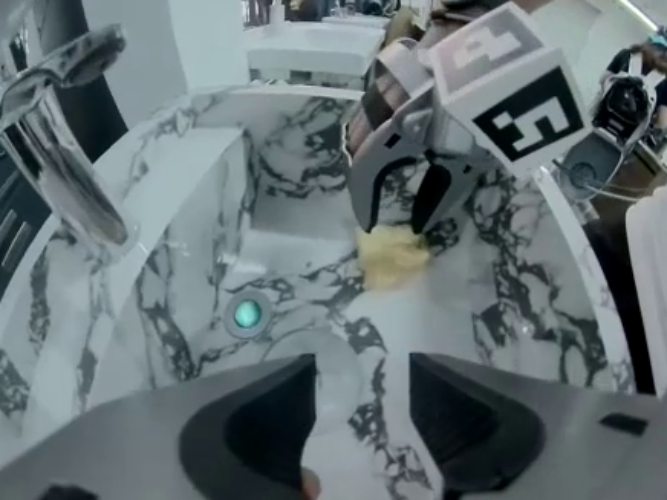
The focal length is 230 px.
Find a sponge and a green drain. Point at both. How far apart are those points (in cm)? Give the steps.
Sponge: at (395, 256), depth ≈ 28.7 cm
Green drain: at (245, 312), depth ≈ 24.4 cm
Gap across the image ≈ 18.8 cm
Depth gap = 28.7 - 24.4 = 4.3 cm
Straight-line distance = sqrt(gap across the image^2 + depth gap^2) = sqrt(18.8^2 + 4.3^2) = 19.3 cm
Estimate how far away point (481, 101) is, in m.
0.09
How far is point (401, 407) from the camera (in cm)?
20.5
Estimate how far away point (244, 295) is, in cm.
25.7
